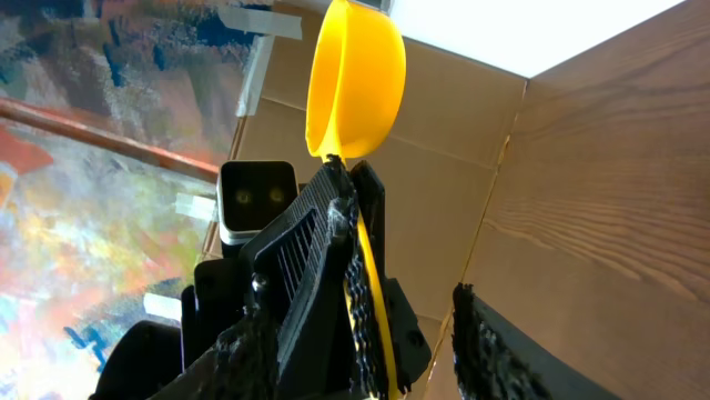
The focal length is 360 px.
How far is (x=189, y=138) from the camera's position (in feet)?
2.680

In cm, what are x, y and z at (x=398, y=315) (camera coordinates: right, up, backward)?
(2.1, -5.3, -16.3)

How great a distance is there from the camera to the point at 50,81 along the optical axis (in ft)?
2.600

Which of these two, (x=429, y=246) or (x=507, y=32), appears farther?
(x=429, y=246)

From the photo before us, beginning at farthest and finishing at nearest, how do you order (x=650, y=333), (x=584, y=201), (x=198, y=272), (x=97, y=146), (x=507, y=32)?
(x=97, y=146)
(x=507, y=32)
(x=584, y=201)
(x=650, y=333)
(x=198, y=272)

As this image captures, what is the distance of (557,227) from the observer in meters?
0.560

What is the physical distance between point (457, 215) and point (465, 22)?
40.0 cm

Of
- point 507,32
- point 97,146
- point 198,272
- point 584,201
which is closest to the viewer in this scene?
point 198,272

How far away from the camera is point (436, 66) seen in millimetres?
809

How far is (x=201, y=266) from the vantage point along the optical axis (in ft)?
0.523

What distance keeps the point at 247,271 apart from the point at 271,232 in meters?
0.023

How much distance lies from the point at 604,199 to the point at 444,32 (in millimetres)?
459

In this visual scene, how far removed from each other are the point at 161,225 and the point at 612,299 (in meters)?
0.854

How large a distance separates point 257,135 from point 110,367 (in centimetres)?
67.7

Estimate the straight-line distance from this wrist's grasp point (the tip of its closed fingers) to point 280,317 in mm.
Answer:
56

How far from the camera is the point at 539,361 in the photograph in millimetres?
65

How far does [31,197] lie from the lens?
812 mm

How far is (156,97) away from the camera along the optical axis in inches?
31.79

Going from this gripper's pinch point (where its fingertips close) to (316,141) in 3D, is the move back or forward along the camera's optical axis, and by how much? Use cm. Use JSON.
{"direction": "forward", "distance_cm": 6.3}

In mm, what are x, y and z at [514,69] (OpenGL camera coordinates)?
(363, 287, -799)

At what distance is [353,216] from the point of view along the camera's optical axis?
10.3 centimetres

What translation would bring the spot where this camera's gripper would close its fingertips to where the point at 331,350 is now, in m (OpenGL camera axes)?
(-0.007, -0.016, -0.025)

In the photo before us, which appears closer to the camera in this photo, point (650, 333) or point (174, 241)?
point (650, 333)

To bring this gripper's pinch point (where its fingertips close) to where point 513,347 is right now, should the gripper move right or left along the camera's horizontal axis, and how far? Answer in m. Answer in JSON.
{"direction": "right", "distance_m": 0.031}

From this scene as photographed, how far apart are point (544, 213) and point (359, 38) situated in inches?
23.00

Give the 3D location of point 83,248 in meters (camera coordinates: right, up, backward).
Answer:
(-0.622, -0.116, -0.828)

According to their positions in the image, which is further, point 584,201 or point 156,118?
point 156,118
